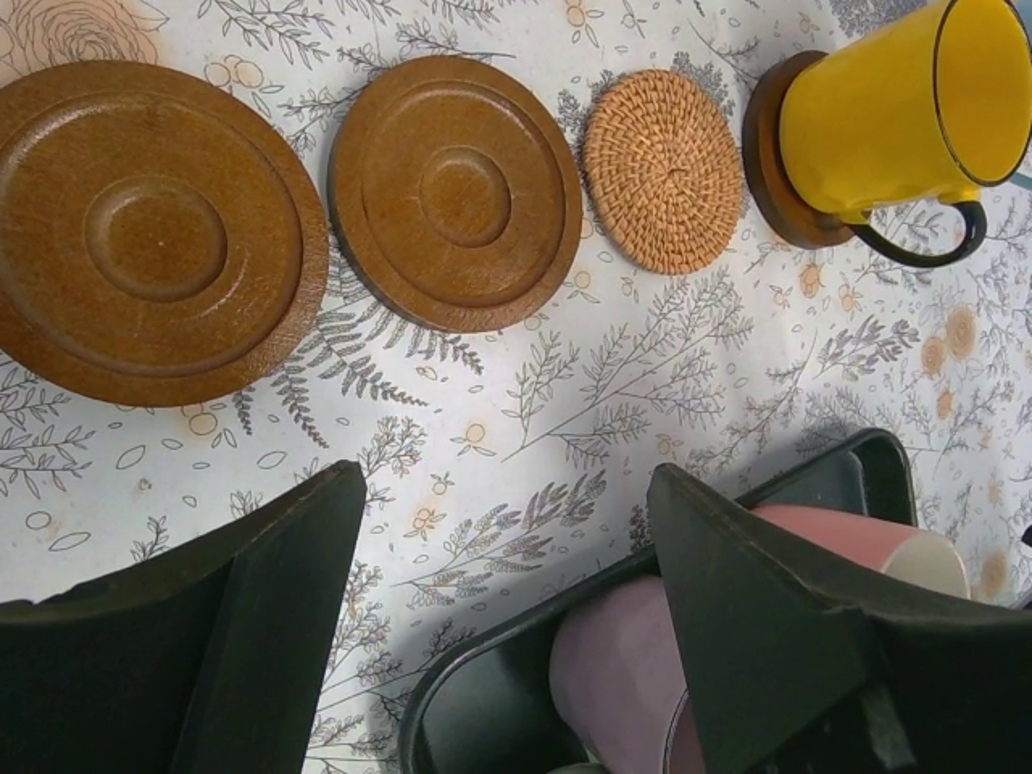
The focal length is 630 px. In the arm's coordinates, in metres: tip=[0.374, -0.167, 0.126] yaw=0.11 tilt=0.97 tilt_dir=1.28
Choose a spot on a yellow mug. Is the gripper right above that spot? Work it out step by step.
Yellow mug: pixel (911, 113)
Where the gripper would land: (365, 439)
Gap right in the picture ≈ 0.215 m
Gap up in the picture ≈ 0.141 m
Picture right, in the arm's axes = (cos(yaw), sin(yaw)) = (cos(0.11), sin(0.11)) = (0.994, 0.110)
Picture up, in the arm's axes = (-sin(yaw), cos(yaw)) = (-0.110, 0.994)
Move = gap right * picture right + gap up * picture up = 0.215 * (0.994, 0.110) + 0.141 * (-0.110, 0.994) = (0.198, 0.164) m
Goal = tip + move = (0.374, -0.167) + (0.198, 0.164) = (0.572, -0.003) m
Length of the move = sqrt(0.198^2 + 0.164^2) = 0.257 m
Lined up (within 0.02 m)? 0.257 >= 0.02, so no
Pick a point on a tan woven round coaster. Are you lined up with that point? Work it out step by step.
Tan woven round coaster: pixel (661, 153)
Where the gripper would land: (365, 439)
Gap right in the picture ≈ 0.142 m
Gap up in the picture ≈ 0.134 m
Picture right, in the arm's axes = (cos(yaw), sin(yaw)) = (cos(0.11), sin(0.11)) = (0.994, 0.110)
Picture up, in the arm's axes = (-sin(yaw), cos(yaw)) = (-0.110, 0.994)
Move = gap right * picture right + gap up * picture up = 0.142 * (0.994, 0.110) + 0.134 * (-0.110, 0.994) = (0.126, 0.149) m
Goal = tip + move = (0.374, -0.167) + (0.126, 0.149) = (0.500, -0.018) m
Length of the move = sqrt(0.126^2 + 0.149^2) = 0.195 m
Lined up (within 0.02 m)? 0.195 >= 0.02, so no
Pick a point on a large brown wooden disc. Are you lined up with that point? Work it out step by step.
Large brown wooden disc: pixel (166, 250)
Where the gripper would land: (365, 439)
Gap right in the picture ≈ -0.069 m
Gap up in the picture ≈ 0.066 m
Picture right, in the arm's axes = (cos(yaw), sin(yaw)) = (cos(0.11), sin(0.11)) = (0.994, 0.110)
Picture up, in the arm's axes = (-sin(yaw), cos(yaw)) = (-0.110, 0.994)
Move = gap right * picture right + gap up * picture up = -0.069 * (0.994, 0.110) + 0.066 * (-0.110, 0.994) = (-0.076, 0.058) m
Goal = tip + move = (0.374, -0.167) + (-0.076, 0.058) = (0.298, -0.109) m
Length of the move = sqrt((-0.076)^2 + 0.058^2) = 0.096 m
Lined up (within 0.02 m)? 0.096 >= 0.02, so no
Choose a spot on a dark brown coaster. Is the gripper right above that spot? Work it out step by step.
Dark brown coaster: pixel (811, 229)
Where the gripper would land: (365, 439)
Gap right in the picture ≈ 0.250 m
Gap up in the picture ≈ 0.110 m
Picture right, in the arm's axes = (cos(yaw), sin(yaw)) = (cos(0.11), sin(0.11)) = (0.994, 0.110)
Picture up, in the arm's axes = (-sin(yaw), cos(yaw)) = (-0.110, 0.994)
Move = gap right * picture right + gap up * picture up = 0.250 * (0.994, 0.110) + 0.110 * (-0.110, 0.994) = (0.236, 0.137) m
Goal = tip + move = (0.374, -0.167) + (0.236, 0.137) = (0.610, -0.030) m
Length of the move = sqrt(0.236^2 + 0.137^2) = 0.273 m
Lined up (within 0.02 m)? 0.273 >= 0.02, so no
